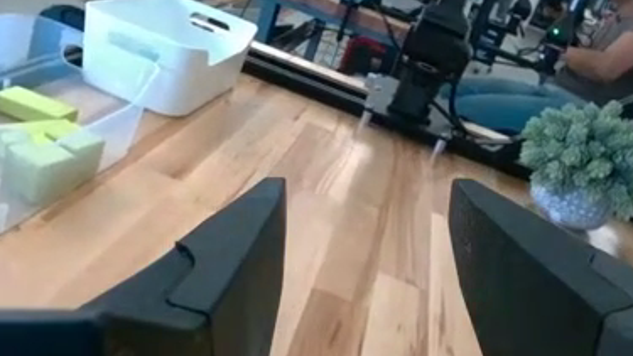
Estimate how much forward motion is left before the fingertips draw even with the yellow-green block seen at (x=26, y=105).
A. 12.9 inches
B. 25.6 inches
C. 18.2 inches
=> A
In image terms, is the yellow-green block seen at (x=26, y=105) left of the end effector?
A. Yes
B. No
=> A
